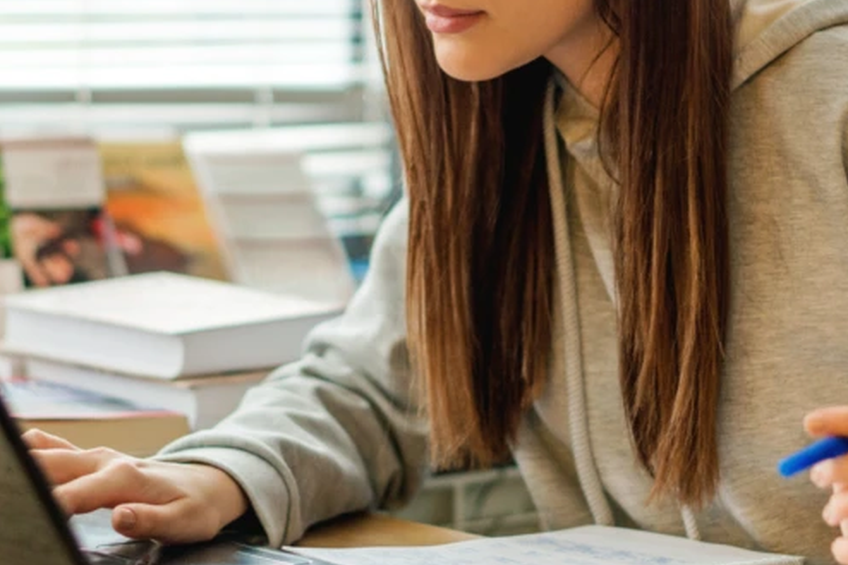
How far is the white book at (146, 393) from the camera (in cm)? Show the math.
Edges: (20, 365), (266, 377)
Physical size ≈ 19.1 cm
Apparent size = sqrt((266 - 20)^2 + (377 - 365)^2) = 246 px
Focal length ≈ 2060 px
Distance from the camera = focal length * physical size / apparent size = 2060 * 19.1 / 246 = 159.9 cm
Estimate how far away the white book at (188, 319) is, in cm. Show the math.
Edges: (2, 302), (303, 347)
Physical size ≈ 24.5 cm
Apparent size = sqrt((303 - 2)^2 + (347 - 302)^2) = 304 px
Distance from the camera = focal length * physical size / apparent size = 2060 * 24.5 / 304 = 166.0 cm
